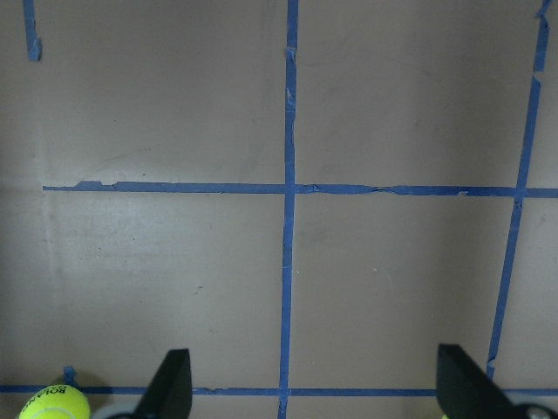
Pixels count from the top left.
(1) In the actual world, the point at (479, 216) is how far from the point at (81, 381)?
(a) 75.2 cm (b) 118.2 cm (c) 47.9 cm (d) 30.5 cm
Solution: c
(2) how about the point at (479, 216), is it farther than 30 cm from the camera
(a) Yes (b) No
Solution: a
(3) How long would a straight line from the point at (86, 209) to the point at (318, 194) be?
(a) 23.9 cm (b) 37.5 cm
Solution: a
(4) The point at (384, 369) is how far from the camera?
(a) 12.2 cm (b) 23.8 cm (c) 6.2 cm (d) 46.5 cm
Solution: d
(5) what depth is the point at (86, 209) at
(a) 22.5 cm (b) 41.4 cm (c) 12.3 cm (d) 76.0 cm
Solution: b
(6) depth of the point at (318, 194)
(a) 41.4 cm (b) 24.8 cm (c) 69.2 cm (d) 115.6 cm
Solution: a
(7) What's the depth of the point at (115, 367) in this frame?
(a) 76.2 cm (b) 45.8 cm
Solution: b
